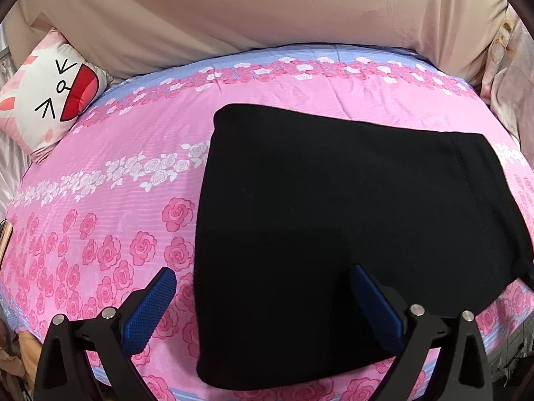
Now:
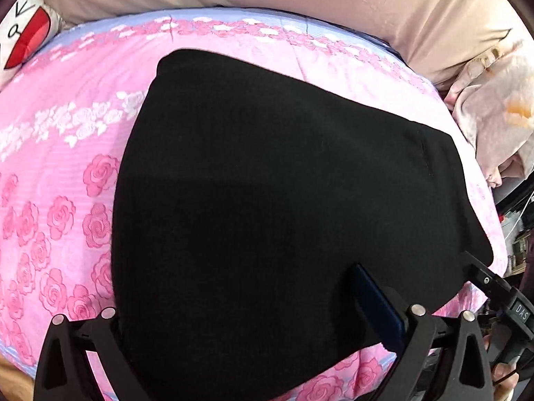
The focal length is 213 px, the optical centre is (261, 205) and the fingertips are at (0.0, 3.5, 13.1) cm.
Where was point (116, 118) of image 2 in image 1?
[185, 166]
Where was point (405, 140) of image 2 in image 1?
[440, 154]
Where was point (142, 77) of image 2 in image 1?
[201, 129]
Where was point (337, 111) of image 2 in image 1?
[372, 142]
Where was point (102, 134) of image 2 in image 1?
[174, 180]
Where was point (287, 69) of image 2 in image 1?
[327, 104]
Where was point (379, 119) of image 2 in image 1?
[412, 140]
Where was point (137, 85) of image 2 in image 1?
[198, 137]
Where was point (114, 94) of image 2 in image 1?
[179, 146]
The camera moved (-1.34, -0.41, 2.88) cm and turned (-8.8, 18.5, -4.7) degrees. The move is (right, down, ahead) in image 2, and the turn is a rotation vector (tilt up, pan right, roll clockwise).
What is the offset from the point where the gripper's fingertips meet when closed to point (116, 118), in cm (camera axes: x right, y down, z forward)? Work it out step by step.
In image 1: (185, 166)
Lens distortion: too large to triangulate
Depth ≈ 15.3 cm
Right of the camera ≈ -13.6 cm
Down from the camera ≈ -8.1 cm
Offset = (right, down, depth) - fingertips = (-13.6, -8.1, 15.3) - (0.0, 3.5, 13.1) = (-13.6, -11.6, 2.2) cm
Would closing now pinch that exact spot? no
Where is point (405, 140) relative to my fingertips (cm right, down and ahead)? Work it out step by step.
In image 1: (440, 154)
Lens distortion: too large to triangulate
Depth ≈ 16.2 cm
Right of the camera ≈ 13.7 cm
Down from the camera ≈ -6.2 cm
Offset = (right, down, depth) - fingertips = (13.7, -6.2, 16.2) - (0.0, 3.5, 13.1) = (13.7, -9.7, 3.1) cm
Would closing now pinch that exact spot? no
